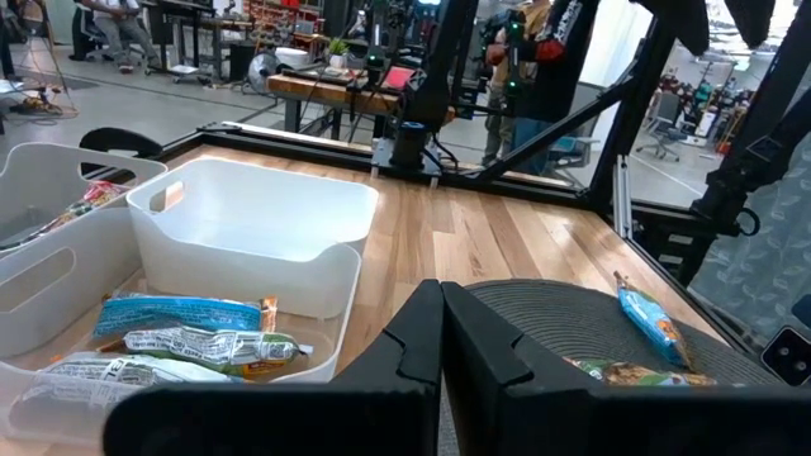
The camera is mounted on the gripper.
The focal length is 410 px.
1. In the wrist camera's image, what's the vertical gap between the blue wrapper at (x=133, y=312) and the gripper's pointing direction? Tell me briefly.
Nudge it 9.5 cm down.
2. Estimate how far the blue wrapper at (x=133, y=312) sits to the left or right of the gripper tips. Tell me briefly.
Best guess: 20.5 cm left.
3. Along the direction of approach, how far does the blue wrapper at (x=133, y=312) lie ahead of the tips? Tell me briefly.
That'd be 15.2 cm.
